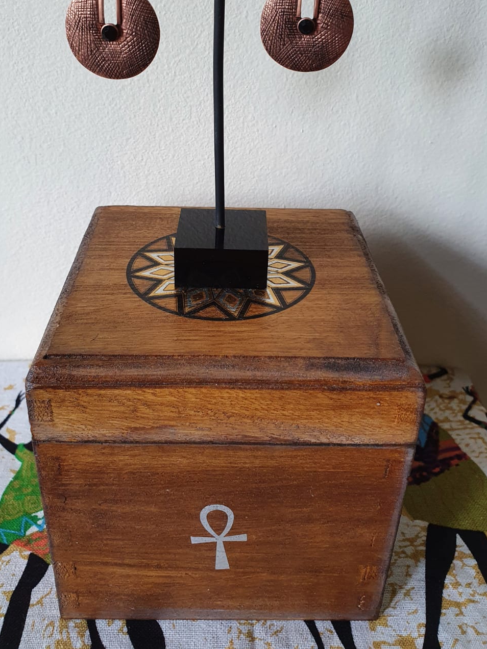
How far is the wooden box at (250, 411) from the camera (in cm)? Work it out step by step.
Endpoints: (271, 208), (271, 619)
Actual span ≈ 13.2 cm
Span in pixels = 619 − 208 = 411 px
Focal length ≈ 610 px
Depth = focal length × actual span / span in pixels = 610 × 13.2 / 411 = 19.6 cm
